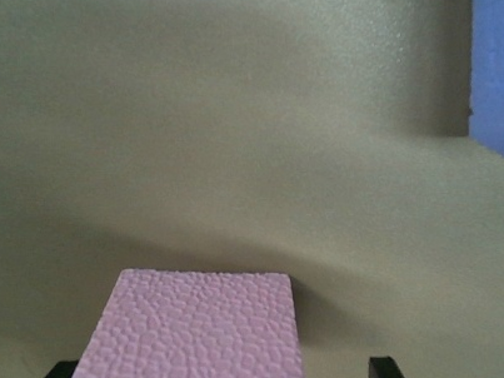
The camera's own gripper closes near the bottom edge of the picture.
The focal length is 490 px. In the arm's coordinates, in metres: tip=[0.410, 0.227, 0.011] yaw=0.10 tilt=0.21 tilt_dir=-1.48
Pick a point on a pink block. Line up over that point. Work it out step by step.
Pink block: at (189, 376)
Spot straight below the gripper: (227, 364)
Error right in the image ~ -0.008 m
Error up in the image ~ 0.025 m, ignoring height (the point only appears below the landing spot because of the viewpoint)
Image right, in the arm's axes = (cos(yaw), sin(yaw)) = (cos(0.10), sin(0.10)) = (0.995, 0.100)
Image up, in the arm's axes = (-sin(yaw), cos(yaw)) = (-0.100, 0.995)
Move = error right * image right + error up * image up = -0.008 * (0.995, 0.100) + 0.025 * (-0.100, 0.995) = (-0.010, 0.024) m
Target = tip + move = (0.410, 0.227) + (-0.010, 0.024) = (0.400, 0.251) m
Distance to move = sqrt((-0.010)**2 + 0.024**2) = 0.026 m
Lined up to begin with (within 0.02 m)? 0.026 >= 0.02, so no
